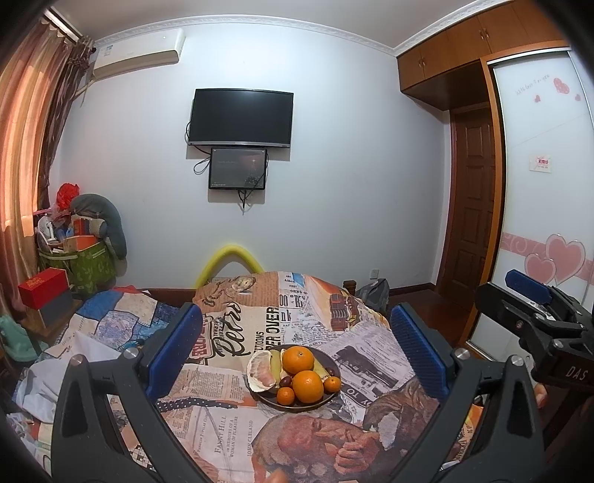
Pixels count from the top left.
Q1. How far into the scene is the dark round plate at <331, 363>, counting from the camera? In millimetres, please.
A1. 459

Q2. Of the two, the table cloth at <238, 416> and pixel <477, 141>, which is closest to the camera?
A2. table cloth at <238, 416>

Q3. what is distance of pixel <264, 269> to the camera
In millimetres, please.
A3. 1754

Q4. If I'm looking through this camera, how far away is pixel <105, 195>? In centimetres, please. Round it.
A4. 128

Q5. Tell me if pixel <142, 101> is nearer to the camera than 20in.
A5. no

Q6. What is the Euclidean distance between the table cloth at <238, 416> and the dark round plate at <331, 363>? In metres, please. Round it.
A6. 0.24

